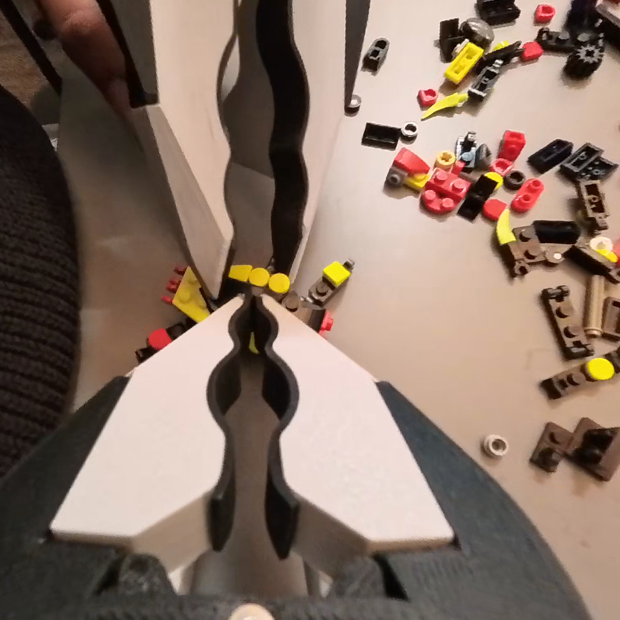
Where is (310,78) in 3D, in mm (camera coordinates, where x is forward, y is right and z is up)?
(145, -2, 74)

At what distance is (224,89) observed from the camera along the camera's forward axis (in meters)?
0.216

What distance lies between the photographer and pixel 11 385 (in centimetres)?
14.0

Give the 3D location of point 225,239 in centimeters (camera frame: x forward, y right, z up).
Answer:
(13.7, -2.8, 2.2)

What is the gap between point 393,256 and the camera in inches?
7.48

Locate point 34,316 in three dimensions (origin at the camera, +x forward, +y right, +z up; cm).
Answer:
(14.9, -10.5, -0.3)

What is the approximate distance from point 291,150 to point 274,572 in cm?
14.8

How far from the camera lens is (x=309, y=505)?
67 mm

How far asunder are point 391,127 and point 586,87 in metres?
0.092

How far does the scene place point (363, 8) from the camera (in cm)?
15.4

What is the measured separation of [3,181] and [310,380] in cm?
15.1

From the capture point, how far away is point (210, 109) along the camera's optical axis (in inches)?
4.81

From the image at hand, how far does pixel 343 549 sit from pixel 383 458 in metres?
0.018

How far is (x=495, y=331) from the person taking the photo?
0.594ft

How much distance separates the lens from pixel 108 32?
5.15 inches

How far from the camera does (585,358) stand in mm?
179
